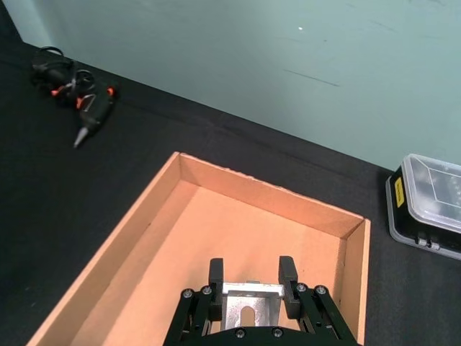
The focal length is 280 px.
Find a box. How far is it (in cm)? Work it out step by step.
Position in the image: (423, 190)
Opposite edges: (423, 156), (423, 249)
Size in pixels = 249 − 156 = 93 px
True size ≈ 10.1 cm
Depth = focal length × true size / size in pixels = 280 × 10.1 / 93 = 30.4 cm
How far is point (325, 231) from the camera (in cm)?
29.3
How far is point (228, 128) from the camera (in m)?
0.39
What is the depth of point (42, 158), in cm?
31.8
